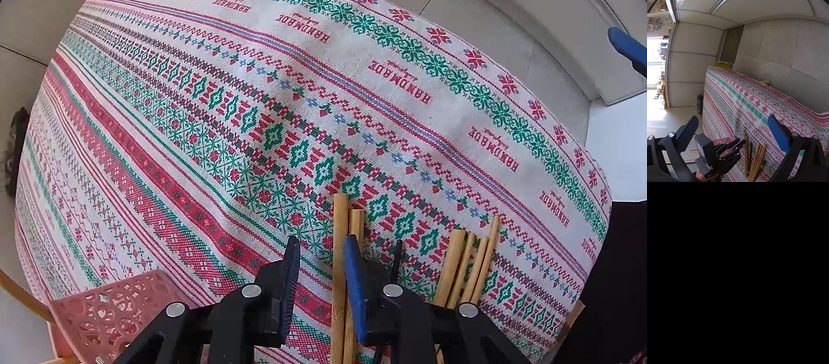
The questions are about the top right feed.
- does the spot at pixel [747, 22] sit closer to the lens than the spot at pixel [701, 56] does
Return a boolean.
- true
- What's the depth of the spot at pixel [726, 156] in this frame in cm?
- about 19.3 cm
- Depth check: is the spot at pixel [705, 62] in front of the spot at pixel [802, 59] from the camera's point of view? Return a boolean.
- false
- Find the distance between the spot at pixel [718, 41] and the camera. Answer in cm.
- about 102.3 cm
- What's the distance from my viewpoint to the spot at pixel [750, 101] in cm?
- about 25.9 cm
